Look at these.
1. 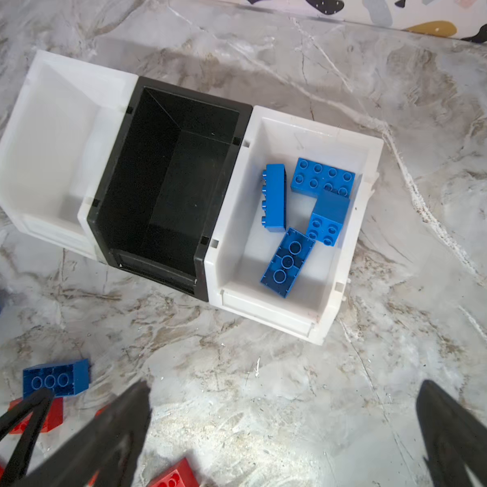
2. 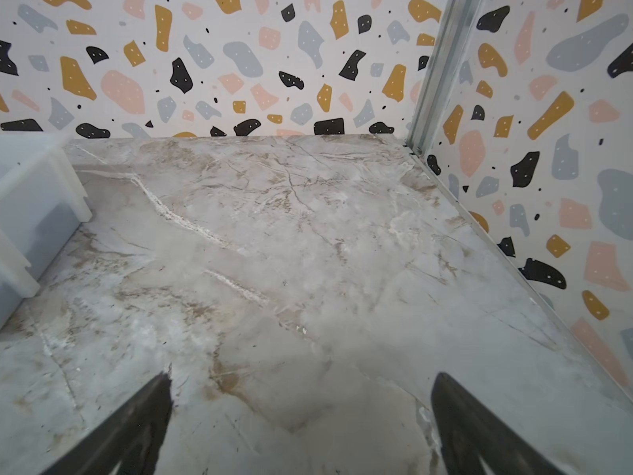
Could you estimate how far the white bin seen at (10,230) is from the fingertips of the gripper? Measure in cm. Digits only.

24.1

